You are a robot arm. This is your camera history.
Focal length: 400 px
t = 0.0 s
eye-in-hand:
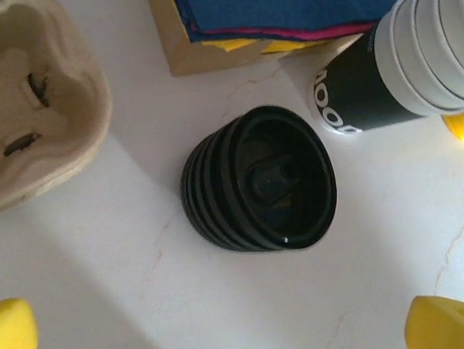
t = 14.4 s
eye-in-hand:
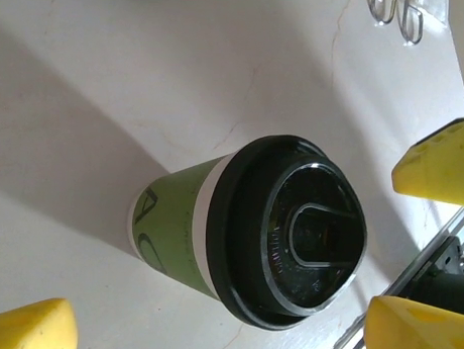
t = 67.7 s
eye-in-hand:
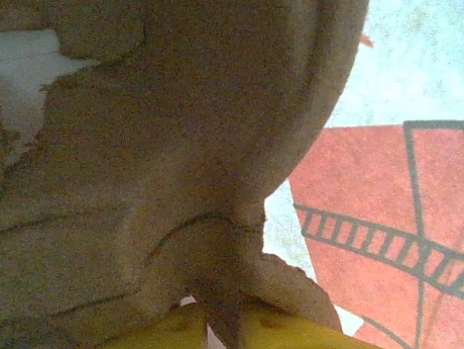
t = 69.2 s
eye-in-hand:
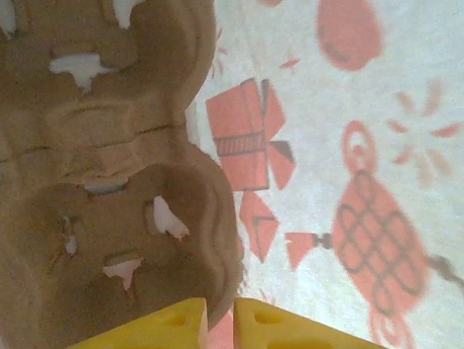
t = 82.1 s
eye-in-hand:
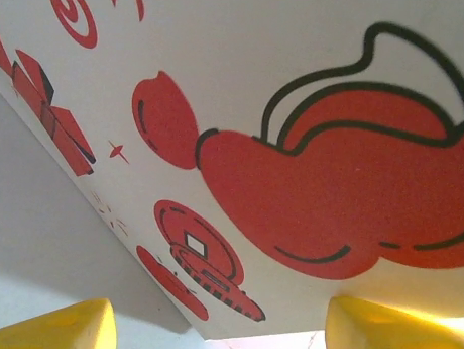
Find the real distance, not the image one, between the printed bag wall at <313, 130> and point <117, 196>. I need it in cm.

10.2 centimeters

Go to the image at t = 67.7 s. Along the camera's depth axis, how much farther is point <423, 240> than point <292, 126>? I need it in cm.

8.6 centimeters

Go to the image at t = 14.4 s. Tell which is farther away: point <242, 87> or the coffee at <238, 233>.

Point <242, 87>

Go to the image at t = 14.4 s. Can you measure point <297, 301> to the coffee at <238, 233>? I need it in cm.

4.0 centimeters

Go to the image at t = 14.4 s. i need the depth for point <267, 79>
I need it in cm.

34.5 centimeters

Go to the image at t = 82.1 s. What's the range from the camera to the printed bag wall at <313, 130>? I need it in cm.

7.4 centimeters

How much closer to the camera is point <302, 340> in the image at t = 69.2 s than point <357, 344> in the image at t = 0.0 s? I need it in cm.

26.5 centimeters

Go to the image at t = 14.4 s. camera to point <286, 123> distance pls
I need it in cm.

35.6 centimeters

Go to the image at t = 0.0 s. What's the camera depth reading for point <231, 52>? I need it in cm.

28.2 centimeters

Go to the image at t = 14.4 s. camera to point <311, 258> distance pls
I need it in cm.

18.0 centimeters

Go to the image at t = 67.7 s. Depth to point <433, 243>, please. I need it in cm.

15.4 centimeters

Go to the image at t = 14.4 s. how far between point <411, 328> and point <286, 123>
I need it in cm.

29.0 centimeters

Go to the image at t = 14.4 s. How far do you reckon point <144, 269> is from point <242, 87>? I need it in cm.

16.3 centimeters

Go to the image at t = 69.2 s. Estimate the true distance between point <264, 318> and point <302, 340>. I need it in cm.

1.1 centimeters

